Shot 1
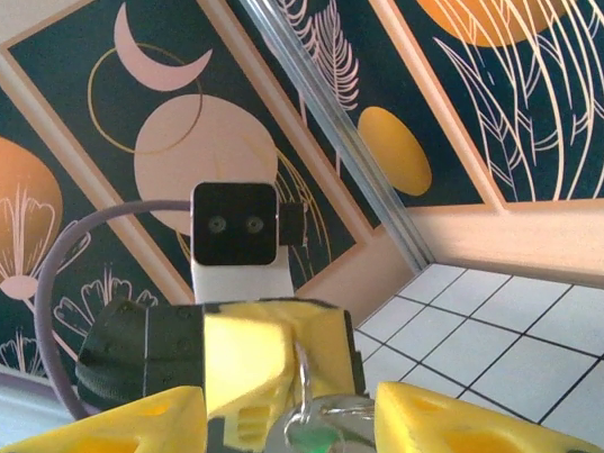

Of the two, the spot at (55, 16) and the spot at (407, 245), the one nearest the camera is the spot at (55, 16).
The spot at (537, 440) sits 6.6 cm from the camera.
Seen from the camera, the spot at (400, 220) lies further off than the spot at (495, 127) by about 31.9 cm.
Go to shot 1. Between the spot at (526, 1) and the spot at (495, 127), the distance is 15.8 cm.
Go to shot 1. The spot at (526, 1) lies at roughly 43.9 cm from the camera.
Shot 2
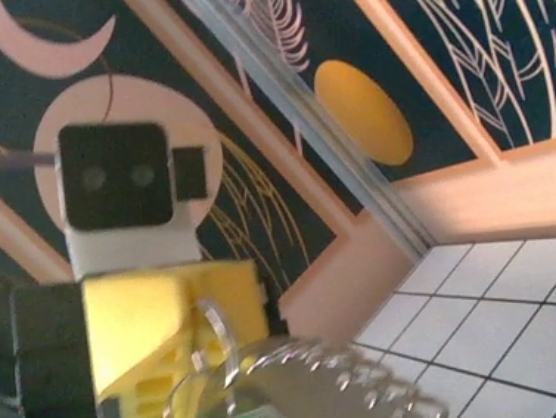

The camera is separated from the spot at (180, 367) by 14.6 cm.
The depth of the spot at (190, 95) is 86.2 cm.
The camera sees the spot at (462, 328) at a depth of 65.0 cm.
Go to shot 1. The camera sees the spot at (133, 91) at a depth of 74.7 cm.
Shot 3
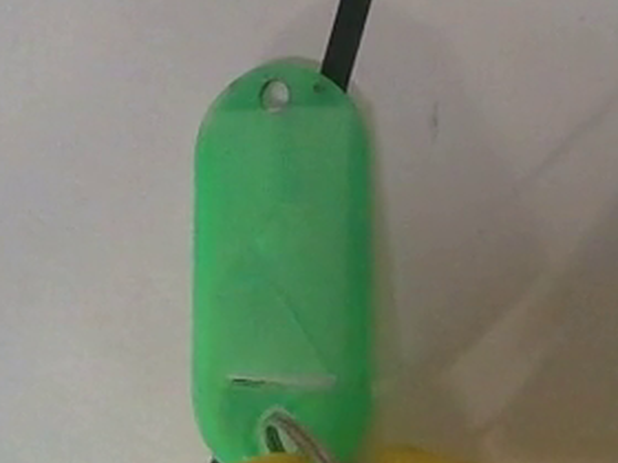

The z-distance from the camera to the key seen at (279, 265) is 10.1 cm.
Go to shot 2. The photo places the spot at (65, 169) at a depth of 21.7 cm.
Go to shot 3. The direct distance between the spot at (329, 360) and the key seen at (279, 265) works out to 1.2 cm.
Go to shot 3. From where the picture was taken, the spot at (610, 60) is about 8.9 cm away.
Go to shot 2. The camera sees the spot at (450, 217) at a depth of 84.6 cm.
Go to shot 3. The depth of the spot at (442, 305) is 9.7 cm.
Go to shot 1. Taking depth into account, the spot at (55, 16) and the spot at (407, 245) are 74.2 cm apart.
